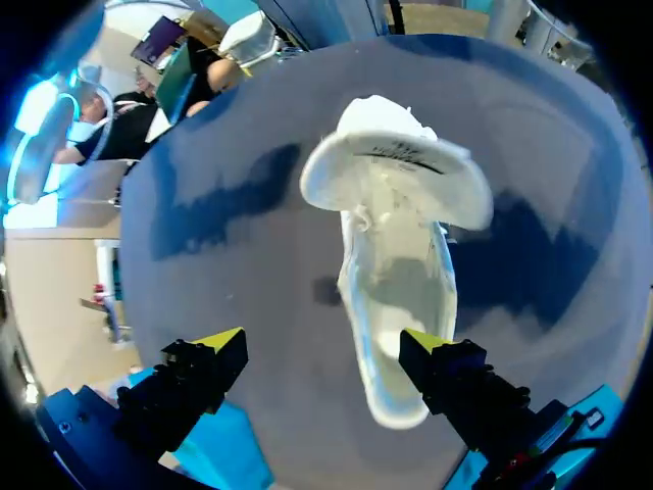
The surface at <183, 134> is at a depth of 14.3 in.
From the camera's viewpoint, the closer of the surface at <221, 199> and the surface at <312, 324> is the surface at <312, 324>.
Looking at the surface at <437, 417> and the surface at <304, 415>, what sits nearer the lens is the surface at <437, 417>.
